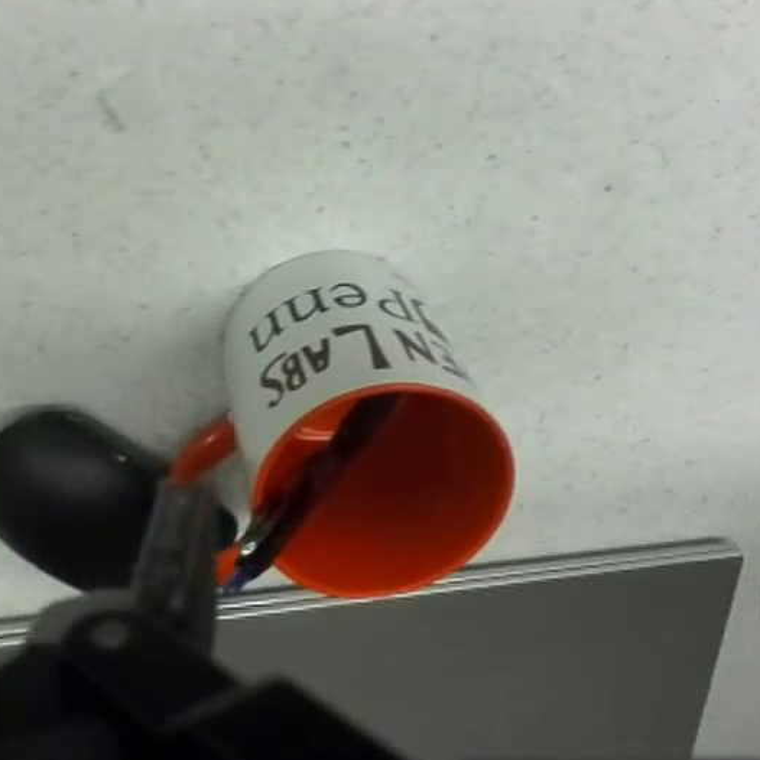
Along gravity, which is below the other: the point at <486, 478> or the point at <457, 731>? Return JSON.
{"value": "point at <457, 731>"}
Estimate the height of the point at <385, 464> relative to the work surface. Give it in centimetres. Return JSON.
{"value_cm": 4}
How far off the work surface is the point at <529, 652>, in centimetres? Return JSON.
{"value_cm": 2}
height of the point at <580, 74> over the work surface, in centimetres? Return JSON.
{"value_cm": 0}
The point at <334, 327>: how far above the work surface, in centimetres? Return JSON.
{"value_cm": 6}
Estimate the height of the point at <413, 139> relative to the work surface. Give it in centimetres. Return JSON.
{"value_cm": 0}
